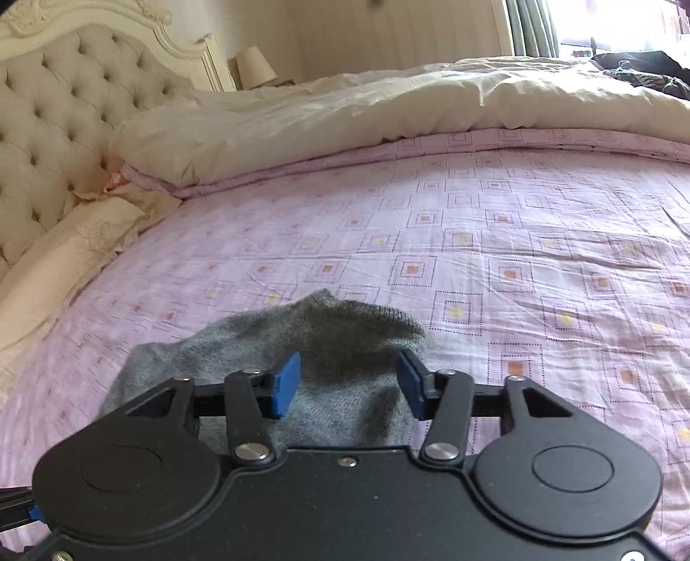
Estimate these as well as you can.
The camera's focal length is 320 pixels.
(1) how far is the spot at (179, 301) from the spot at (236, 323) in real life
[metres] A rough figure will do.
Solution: Just about 0.17 m.
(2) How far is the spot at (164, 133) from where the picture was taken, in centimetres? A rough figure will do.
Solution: The camera is 66 cm from the spot at (164, 133).
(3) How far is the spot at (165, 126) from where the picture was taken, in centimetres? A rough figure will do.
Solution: I'd estimate 67 cm.
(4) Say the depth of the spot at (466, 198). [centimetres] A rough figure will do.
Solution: Roughly 34 cm from the viewpoint.
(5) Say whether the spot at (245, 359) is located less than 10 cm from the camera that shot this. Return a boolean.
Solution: False
